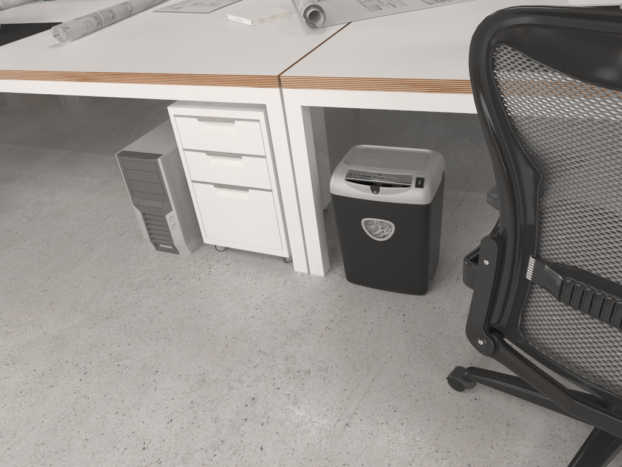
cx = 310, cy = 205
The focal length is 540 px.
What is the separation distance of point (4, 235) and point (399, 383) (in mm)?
2027

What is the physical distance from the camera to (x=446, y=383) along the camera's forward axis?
153 centimetres

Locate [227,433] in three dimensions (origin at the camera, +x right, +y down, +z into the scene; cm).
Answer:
(-23, 63, 148)

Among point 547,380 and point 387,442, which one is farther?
point 387,442

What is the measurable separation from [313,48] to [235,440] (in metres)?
1.26

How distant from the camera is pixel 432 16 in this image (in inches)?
80.5

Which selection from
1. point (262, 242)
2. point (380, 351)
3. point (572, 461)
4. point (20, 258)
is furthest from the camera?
point (20, 258)

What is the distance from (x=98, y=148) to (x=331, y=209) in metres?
1.74

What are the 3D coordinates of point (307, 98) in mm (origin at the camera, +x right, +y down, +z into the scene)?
(-10, -327, 1640)

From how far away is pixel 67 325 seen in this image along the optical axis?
6.40 feet

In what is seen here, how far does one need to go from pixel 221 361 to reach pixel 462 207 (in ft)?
3.96

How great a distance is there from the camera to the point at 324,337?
5.72 ft

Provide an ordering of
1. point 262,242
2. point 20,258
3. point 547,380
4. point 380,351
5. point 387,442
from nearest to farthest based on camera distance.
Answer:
point 547,380, point 387,442, point 380,351, point 262,242, point 20,258

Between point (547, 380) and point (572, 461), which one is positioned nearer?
point (547, 380)

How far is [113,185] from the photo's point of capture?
2883 mm

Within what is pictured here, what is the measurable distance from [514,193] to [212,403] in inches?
42.3

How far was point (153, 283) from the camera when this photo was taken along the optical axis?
6.89ft

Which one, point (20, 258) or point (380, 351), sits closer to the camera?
point (380, 351)

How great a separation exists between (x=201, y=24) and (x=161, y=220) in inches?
36.6

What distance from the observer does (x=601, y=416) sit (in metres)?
0.91

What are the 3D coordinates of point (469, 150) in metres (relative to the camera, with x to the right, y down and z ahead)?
(0.81, -0.28, 2.74)

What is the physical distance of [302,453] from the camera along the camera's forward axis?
140 cm

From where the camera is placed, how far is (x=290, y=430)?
1463 millimetres
